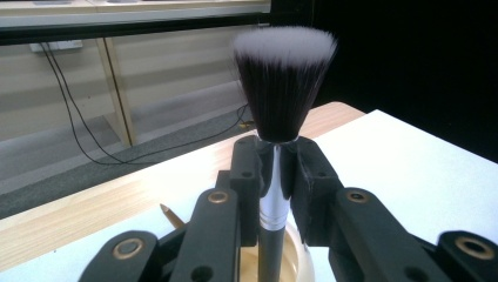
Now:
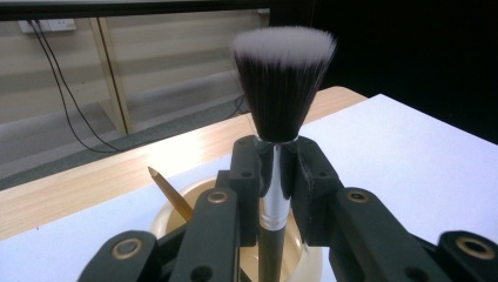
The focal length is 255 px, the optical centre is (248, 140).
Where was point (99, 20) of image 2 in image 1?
[105, 38]
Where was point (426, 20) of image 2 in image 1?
[422, 33]
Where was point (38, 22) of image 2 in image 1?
[47, 43]
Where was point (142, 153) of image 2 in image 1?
[149, 173]
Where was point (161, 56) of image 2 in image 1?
[164, 70]
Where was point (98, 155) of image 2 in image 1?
[103, 167]
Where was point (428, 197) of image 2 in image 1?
[422, 215]
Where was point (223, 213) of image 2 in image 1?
on the gripper
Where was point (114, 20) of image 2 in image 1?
[119, 38]
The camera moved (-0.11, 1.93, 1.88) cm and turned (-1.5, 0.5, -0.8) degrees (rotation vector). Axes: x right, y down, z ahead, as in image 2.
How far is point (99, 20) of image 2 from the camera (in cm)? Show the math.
Same point in image 1: (105, 38)
Lens distortion: small
With the camera's turn undone = (105, 38) rotated by (1.5, -0.5, 0.8) degrees = (102, 28)
Disparity in y = 28 - 20 = 8 px, too small to triangulate
Estimated depth ≈ 106.8 cm
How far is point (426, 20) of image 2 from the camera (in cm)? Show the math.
Same point in image 1: (422, 33)
Lens distortion: small
With the camera's turn undone = (422, 33) rotated by (1.5, -0.5, 0.8) degrees = (422, 28)
Disparity in y = 28 - 20 = 8 px, too small to triangulate
Estimated depth ≈ 91.3 cm
